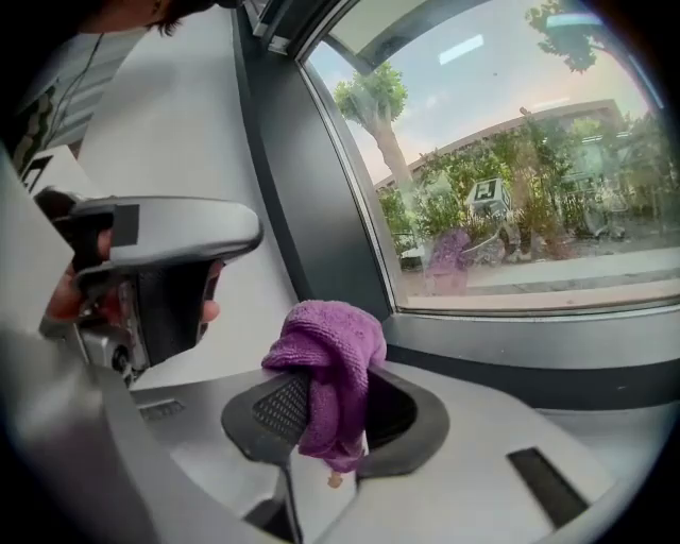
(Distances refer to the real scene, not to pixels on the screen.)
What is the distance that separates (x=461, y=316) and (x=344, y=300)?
15.3 centimetres

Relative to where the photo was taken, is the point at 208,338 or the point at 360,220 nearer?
the point at 208,338

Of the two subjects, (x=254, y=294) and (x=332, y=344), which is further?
(x=254, y=294)

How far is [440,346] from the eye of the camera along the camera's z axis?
14.3 cm

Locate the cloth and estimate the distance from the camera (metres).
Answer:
(332, 356), 0.079 metres

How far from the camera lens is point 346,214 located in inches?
7.88

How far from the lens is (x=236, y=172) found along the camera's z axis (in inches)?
6.33

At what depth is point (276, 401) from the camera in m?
0.061

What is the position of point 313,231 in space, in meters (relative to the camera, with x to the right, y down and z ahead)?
(-0.026, -0.049, 0.168)

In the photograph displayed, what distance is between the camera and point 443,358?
0.128 meters

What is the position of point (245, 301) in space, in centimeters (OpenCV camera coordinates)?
(-10.1, 2.7, 16.0)

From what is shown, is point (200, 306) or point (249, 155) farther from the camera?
point (249, 155)

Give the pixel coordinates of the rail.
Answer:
(521, 356)

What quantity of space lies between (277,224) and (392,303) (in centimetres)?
19.5

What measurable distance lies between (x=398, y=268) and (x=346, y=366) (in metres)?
0.201

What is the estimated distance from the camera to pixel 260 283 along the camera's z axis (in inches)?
6.74

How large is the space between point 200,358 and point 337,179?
0.877 ft

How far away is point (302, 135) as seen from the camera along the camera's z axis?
168 millimetres

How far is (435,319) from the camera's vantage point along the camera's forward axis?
0.195 m
